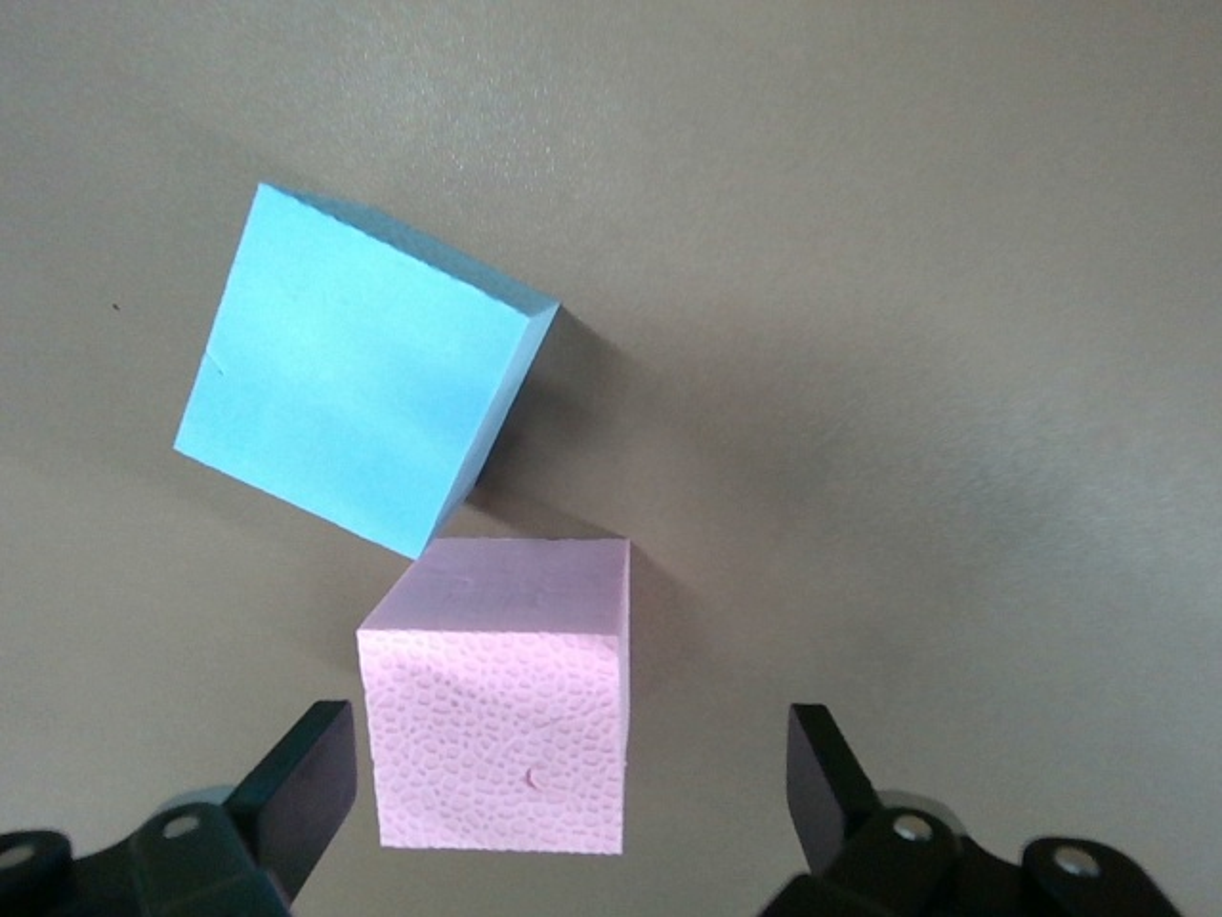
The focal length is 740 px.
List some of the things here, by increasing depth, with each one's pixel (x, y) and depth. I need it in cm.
1. blue cube: [359, 369]; 15.5 cm
2. pink foam cube: [495, 671]; 17.0 cm

